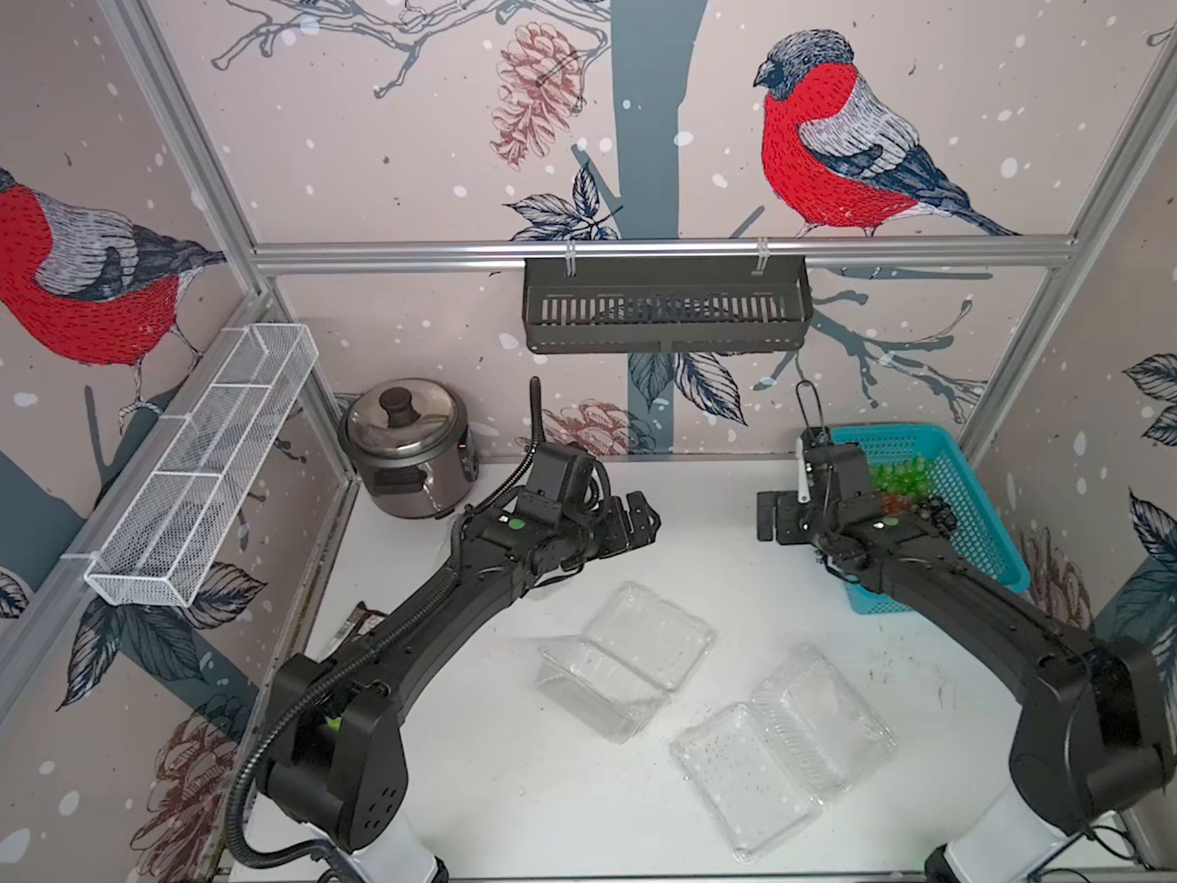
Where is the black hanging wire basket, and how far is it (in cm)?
(592, 304), 108.6 cm
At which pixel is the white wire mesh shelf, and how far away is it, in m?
(163, 552), 0.710 m
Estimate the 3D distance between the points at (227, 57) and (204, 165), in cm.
13.0
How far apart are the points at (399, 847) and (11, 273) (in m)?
0.65
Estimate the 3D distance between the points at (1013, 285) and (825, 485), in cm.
59.4
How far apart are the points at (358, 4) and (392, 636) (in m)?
0.74
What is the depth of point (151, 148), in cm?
79.4
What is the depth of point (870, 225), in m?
0.95
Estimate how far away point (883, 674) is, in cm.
95.1
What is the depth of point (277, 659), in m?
1.04
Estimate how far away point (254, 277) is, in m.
0.95
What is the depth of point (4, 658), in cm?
57.2
